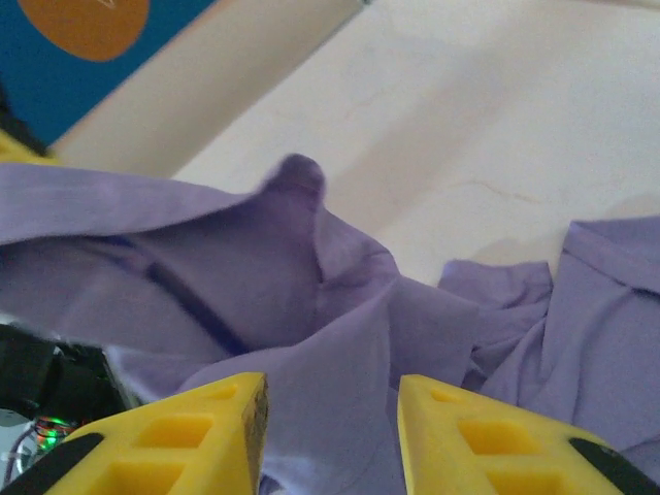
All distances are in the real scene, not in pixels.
The Euclidean distance from the point at [549, 327] to the point at [356, 328] measures 0.21 metres.
The distance from the camera to the point at [549, 327] is 0.30 metres.
Between the point at [151, 171] and the point at [591, 362], the greater distance from the camera belongs to the point at [151, 171].
The point at [563, 204] appears at a camera distance of 0.38 metres.
